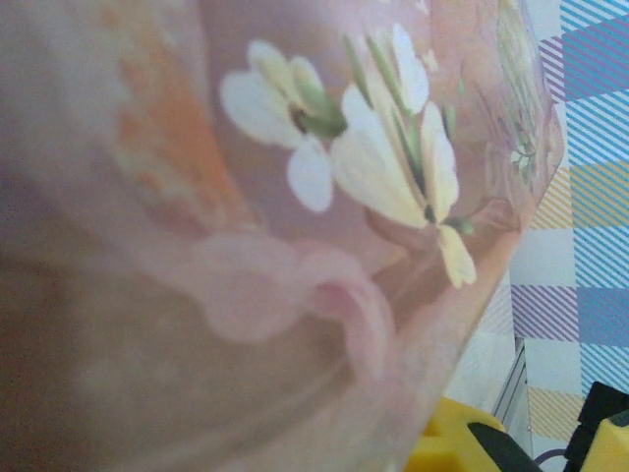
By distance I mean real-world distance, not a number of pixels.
Between point (619, 122) and point (621, 252), how far is it?

about 173 mm

How far away does point (566, 231) sit from the point where this was shot?

about 553 mm

How far into the scene is point (582, 421), counting from the camera?

about 195 mm

Distance between point (535, 411) and point (566, 231) please

about 308 mm

Work out how far point (535, 411) is from the camera's viewpoint.

about 633 mm

